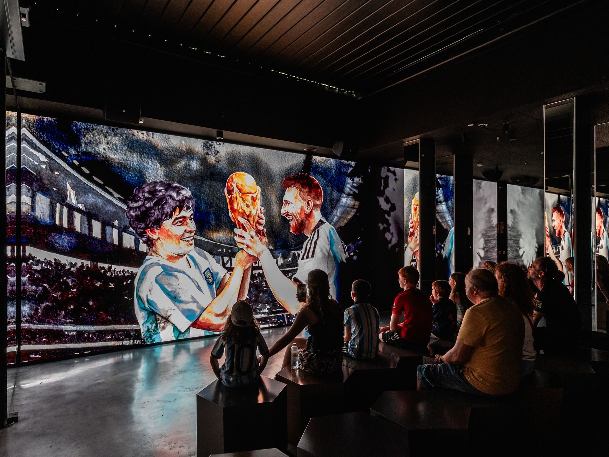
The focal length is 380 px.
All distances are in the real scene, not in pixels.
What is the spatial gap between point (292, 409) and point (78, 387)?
8.68ft

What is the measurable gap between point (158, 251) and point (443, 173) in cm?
693

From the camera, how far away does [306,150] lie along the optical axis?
7444mm

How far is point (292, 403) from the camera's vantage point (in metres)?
2.91

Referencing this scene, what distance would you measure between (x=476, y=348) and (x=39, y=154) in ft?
17.9

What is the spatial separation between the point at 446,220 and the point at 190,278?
635 centimetres

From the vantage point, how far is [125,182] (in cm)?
553

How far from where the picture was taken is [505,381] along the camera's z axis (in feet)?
8.51

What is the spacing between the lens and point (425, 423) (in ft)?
7.17

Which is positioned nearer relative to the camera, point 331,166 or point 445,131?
point 445,131

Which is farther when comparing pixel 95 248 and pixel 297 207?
pixel 297 207

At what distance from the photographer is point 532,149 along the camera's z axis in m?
7.33

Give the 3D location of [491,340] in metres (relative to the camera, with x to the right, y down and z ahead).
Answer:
(1.25, 0.75, 2.59)

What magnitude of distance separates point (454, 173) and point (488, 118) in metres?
2.33

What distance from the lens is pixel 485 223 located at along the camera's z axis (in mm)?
9996

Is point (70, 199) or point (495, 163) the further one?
point (495, 163)

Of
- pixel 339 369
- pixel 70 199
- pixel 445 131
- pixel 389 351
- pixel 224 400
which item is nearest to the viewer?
pixel 224 400

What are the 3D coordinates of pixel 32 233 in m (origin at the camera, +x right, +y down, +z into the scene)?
(-3.50, 0.07, 4.75)

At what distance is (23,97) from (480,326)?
5.38 m

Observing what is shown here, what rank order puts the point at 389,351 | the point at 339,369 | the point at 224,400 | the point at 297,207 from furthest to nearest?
the point at 297,207 → the point at 389,351 → the point at 339,369 → the point at 224,400

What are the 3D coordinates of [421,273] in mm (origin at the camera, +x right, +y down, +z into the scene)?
(2014, 775, 6612)

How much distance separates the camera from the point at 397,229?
29.3 ft

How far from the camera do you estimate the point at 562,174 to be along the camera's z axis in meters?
5.05
